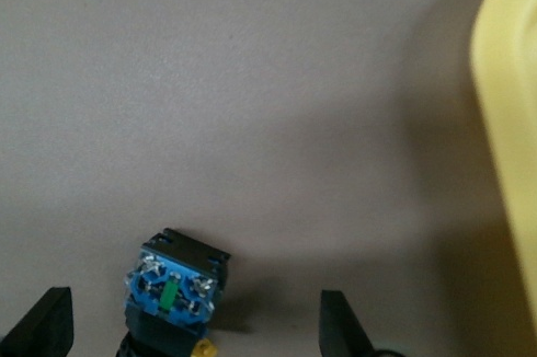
1. How far do I shift left or right to line up with the yellow tray at (526, 115)?
10.2 cm to the right
